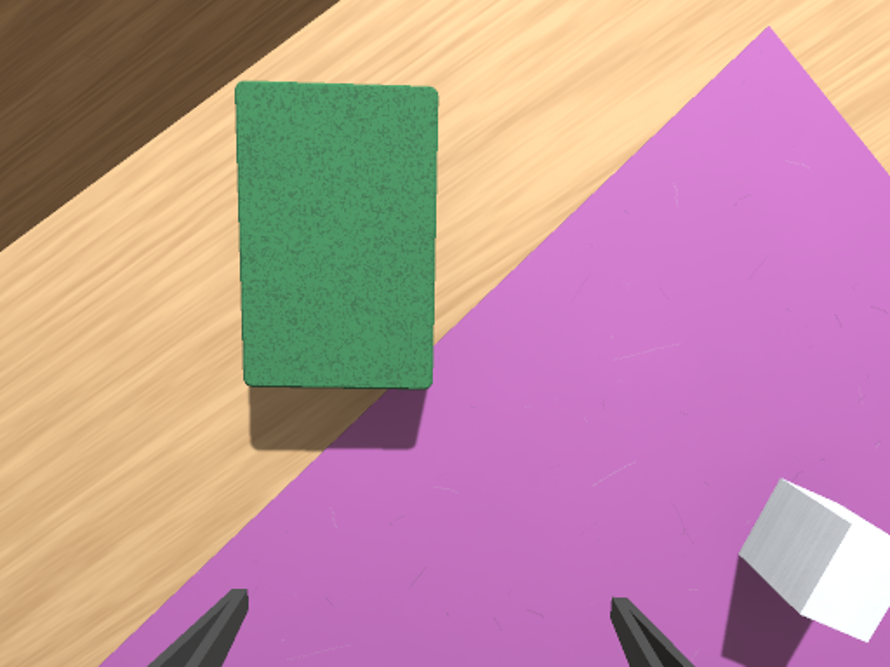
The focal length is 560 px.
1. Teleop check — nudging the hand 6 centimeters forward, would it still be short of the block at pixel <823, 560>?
yep
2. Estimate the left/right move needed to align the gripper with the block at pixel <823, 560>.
6 inches right
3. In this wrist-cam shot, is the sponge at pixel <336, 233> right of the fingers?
nope
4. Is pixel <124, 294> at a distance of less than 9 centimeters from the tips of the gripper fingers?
nope
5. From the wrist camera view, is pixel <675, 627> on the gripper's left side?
nope
